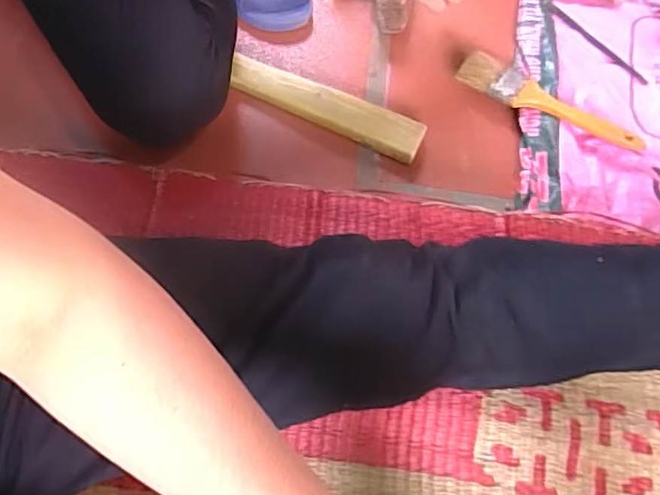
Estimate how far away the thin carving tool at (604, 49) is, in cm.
61.2
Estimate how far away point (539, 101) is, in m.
0.56
